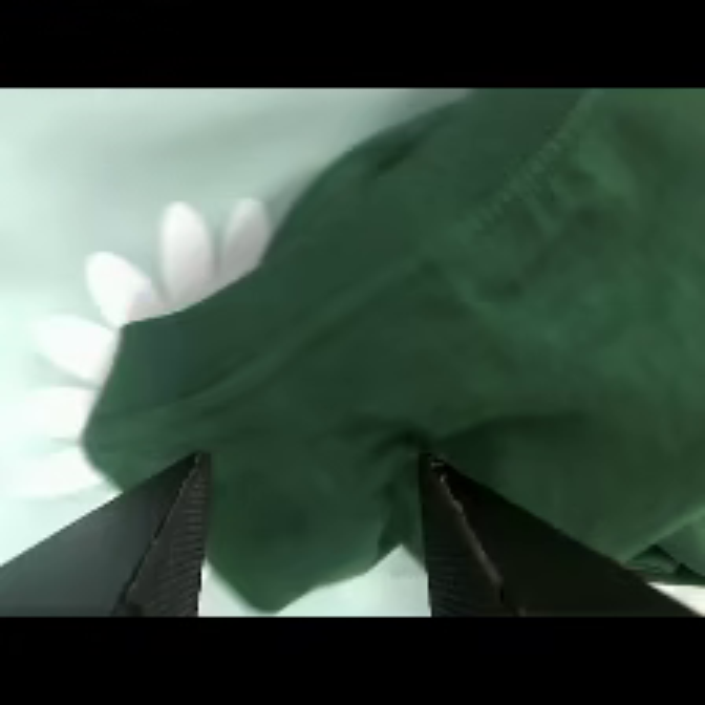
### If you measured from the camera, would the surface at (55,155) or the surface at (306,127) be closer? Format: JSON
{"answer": "surface at (55,155)"}

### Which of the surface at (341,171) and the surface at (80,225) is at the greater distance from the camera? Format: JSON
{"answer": "surface at (341,171)"}

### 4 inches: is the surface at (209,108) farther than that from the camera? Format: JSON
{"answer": true}

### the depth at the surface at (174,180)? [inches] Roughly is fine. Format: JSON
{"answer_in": 7}

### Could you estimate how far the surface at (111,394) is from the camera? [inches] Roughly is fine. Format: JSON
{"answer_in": 8}

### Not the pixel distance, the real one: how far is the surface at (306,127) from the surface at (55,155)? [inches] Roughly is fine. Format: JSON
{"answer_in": 3}

